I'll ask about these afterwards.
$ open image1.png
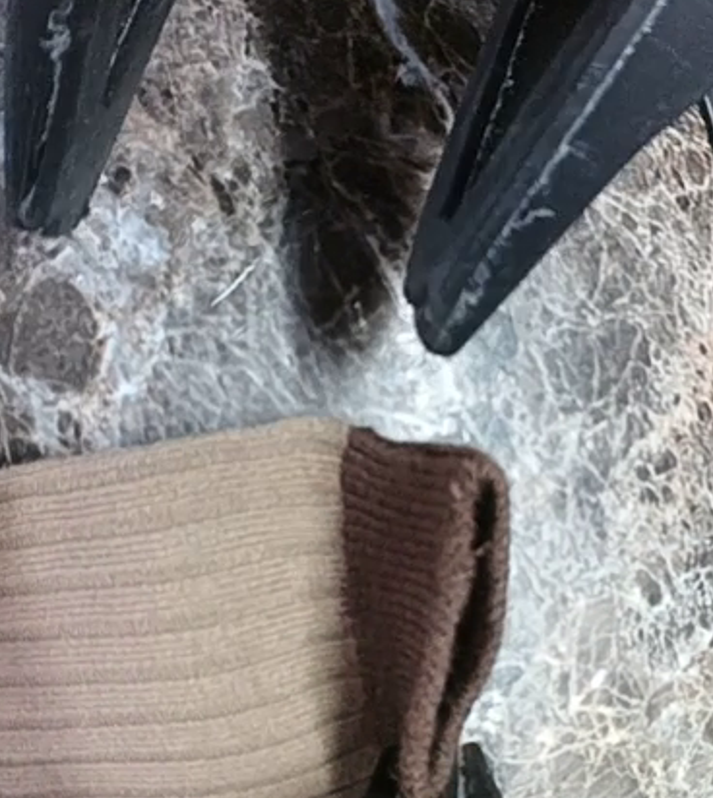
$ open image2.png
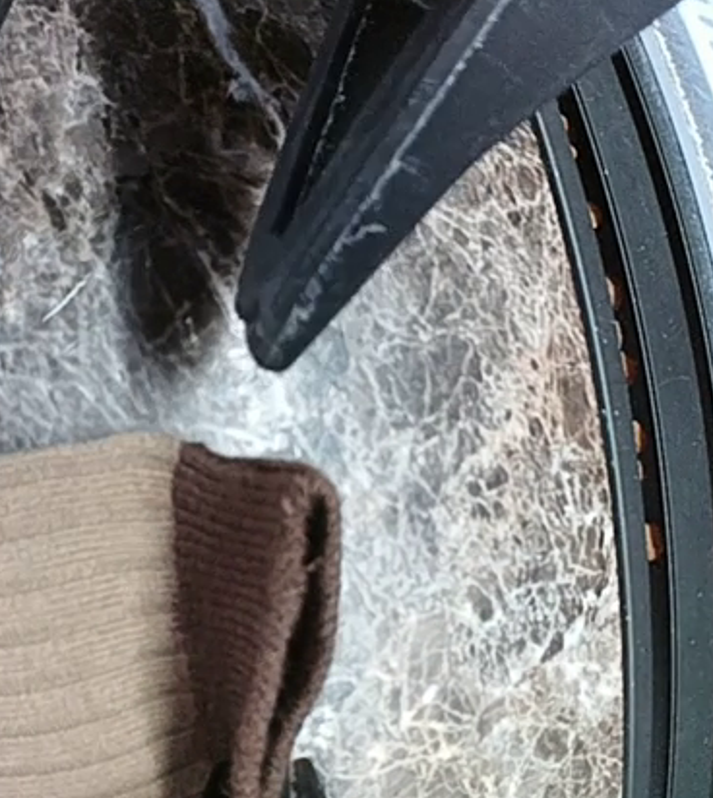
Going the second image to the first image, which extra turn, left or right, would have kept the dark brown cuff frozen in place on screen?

right

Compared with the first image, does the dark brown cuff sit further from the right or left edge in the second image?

right

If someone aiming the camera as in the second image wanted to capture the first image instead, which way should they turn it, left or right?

left

